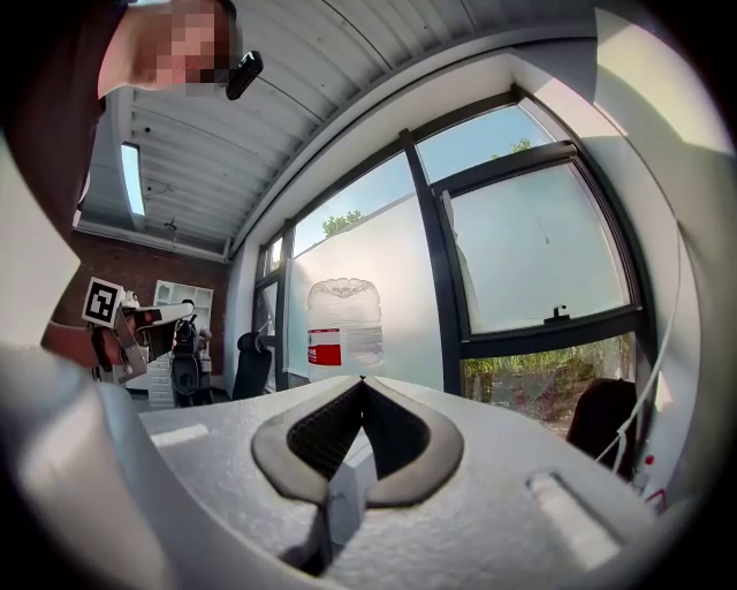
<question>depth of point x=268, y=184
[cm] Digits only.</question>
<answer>175.6</answer>
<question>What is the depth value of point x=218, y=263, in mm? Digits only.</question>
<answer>2819</answer>
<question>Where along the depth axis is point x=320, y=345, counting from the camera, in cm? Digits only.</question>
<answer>45.4</answer>
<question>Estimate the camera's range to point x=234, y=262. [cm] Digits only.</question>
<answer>284.2</answer>
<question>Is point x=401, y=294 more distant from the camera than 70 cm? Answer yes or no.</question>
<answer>Yes.</answer>
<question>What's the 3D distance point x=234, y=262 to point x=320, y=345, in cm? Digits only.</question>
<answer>345.6</answer>
